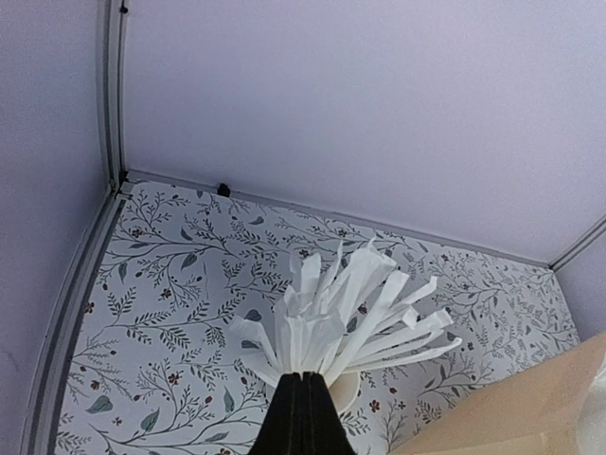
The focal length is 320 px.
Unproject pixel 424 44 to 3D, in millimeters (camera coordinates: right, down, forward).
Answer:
(165, -238, 363)

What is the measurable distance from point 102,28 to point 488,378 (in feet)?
2.625

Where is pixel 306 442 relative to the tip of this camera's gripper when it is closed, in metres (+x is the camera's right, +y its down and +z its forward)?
(0.001, -0.001, -0.031)

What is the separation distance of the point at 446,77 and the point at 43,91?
50.4 centimetres

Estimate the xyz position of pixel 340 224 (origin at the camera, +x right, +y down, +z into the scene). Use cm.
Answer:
(7.3, 0.2, 58.1)

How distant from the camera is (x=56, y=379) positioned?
0.275 metres

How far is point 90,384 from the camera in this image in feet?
0.939

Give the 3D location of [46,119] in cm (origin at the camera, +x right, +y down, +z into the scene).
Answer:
(-27.4, -11.1, 26.3)

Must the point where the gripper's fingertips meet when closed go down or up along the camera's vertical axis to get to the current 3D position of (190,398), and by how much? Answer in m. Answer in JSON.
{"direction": "down", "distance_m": 0.151}

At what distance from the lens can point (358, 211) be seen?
604 mm

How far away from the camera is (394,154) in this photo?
50.7 cm

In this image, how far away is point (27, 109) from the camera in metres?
0.222

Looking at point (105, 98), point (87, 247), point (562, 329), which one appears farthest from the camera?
point (562, 329)

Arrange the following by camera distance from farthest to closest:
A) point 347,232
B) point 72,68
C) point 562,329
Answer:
point 562,329 → point 347,232 → point 72,68

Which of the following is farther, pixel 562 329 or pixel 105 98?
pixel 562 329

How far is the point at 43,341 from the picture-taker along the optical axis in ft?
1.007

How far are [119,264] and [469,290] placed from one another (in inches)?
24.65

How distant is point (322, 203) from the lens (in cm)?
58.9

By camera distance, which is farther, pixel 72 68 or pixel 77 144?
pixel 77 144

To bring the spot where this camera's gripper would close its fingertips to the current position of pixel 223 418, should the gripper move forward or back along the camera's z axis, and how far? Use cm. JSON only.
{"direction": "forward", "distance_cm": 22.7}

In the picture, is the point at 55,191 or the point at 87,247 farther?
the point at 87,247

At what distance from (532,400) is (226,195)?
0.534 m

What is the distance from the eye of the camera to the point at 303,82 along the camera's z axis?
412 millimetres

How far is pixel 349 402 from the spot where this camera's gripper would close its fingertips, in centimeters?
22.3

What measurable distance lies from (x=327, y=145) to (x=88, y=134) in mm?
363

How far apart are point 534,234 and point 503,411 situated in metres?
0.597

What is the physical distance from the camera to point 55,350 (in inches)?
11.91
